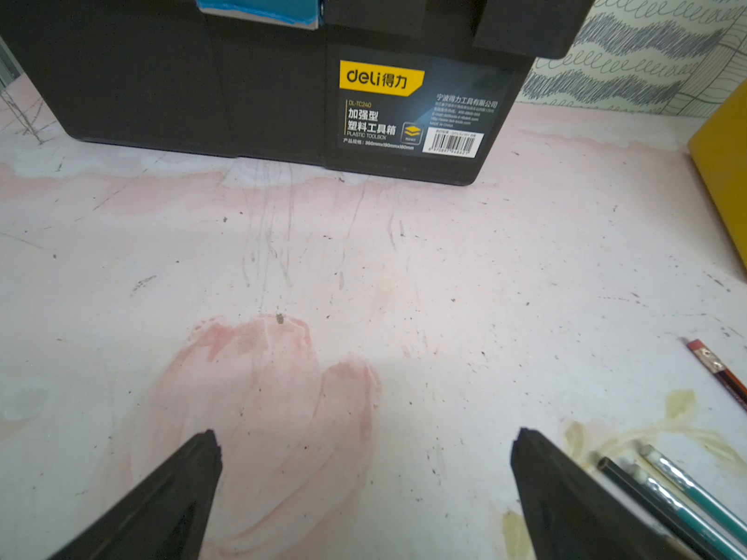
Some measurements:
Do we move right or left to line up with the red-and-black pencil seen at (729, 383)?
The answer is right.
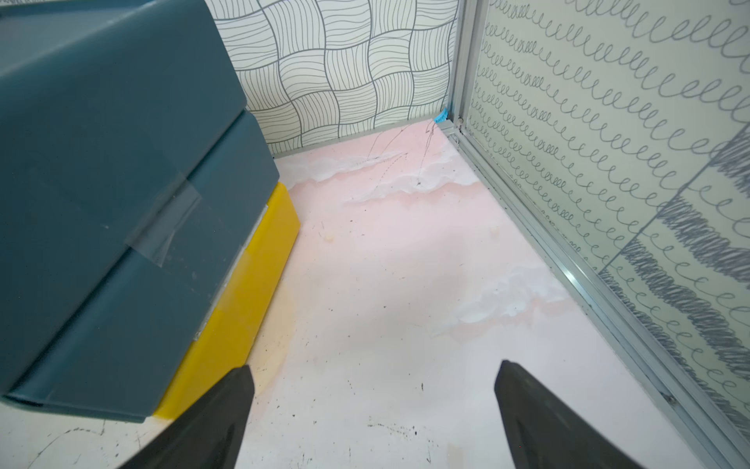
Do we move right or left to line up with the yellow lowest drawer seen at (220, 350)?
The answer is left.
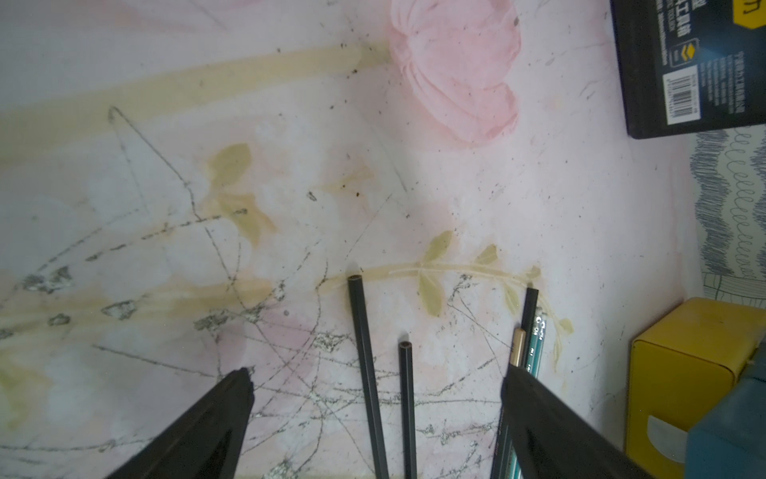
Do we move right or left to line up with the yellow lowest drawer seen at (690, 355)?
The answer is right.
